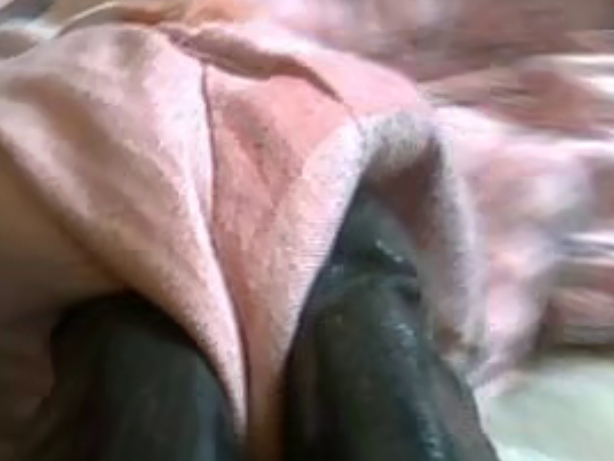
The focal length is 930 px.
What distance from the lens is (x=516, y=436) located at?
422mm

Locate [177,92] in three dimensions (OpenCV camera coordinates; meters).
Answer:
(-0.013, -0.013, 0.087)

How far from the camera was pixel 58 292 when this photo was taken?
0.074 m

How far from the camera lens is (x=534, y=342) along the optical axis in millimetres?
463

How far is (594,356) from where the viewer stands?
46.4 cm

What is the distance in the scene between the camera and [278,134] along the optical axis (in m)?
0.083

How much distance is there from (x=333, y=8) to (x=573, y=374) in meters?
0.252

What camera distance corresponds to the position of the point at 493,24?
23.03 inches

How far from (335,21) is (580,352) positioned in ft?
0.755

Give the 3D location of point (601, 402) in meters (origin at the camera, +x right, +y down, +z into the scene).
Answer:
(0.134, 0.081, 0.444)

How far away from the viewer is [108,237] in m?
0.071

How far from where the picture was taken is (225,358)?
6.4cm

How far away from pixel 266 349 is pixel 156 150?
2.1cm

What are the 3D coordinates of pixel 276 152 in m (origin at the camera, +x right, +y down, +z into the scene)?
(-0.003, -0.007, 0.080)

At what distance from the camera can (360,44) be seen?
54.3 centimetres

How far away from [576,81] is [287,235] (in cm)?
52.2
